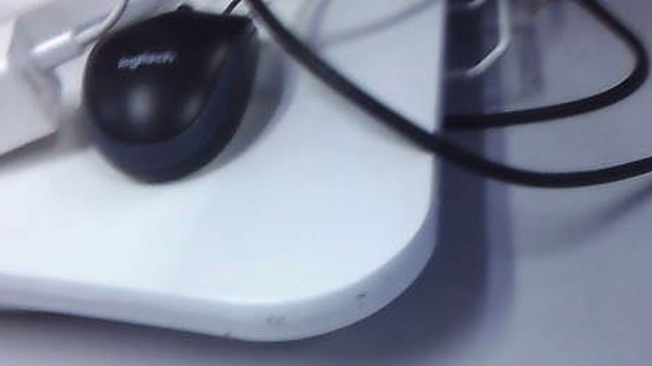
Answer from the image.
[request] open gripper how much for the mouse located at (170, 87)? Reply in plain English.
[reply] Best guess: 68 millimetres.
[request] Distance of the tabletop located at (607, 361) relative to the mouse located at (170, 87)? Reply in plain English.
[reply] Roughly 181 millimetres.
